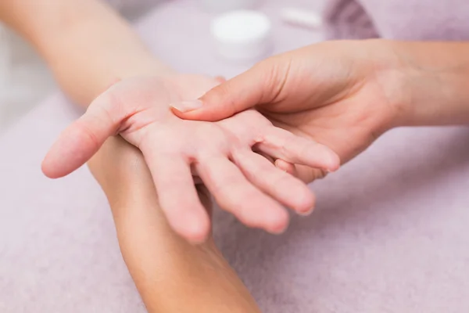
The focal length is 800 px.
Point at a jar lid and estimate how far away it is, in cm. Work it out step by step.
Position in the image: (242, 34)
Endpoints: (211, 31), (270, 37)
Span in the image = sqrt((270 - 211)^2 + (37 - 31)^2) = 59 px
Actual span: about 5.5 cm
Depth = focal length * actual span / span in the image = 800 * 5.5 / 59 = 74.6 cm
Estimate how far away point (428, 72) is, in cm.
59.6
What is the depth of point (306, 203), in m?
0.432
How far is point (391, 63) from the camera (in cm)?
58.4
